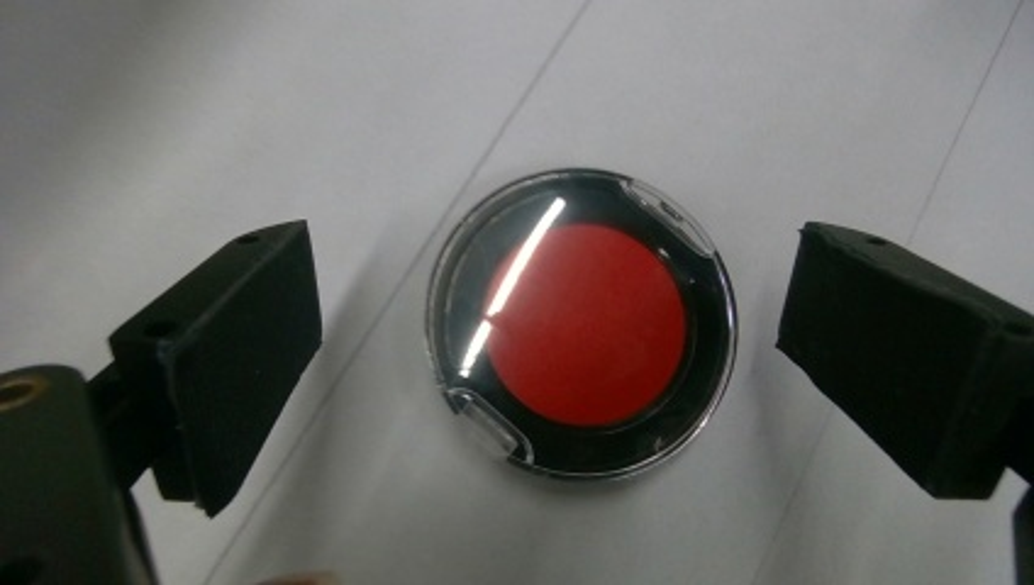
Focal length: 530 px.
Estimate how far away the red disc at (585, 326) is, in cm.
10.6
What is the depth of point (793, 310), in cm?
9.1
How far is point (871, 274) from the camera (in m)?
0.074
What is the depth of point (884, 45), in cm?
13.2
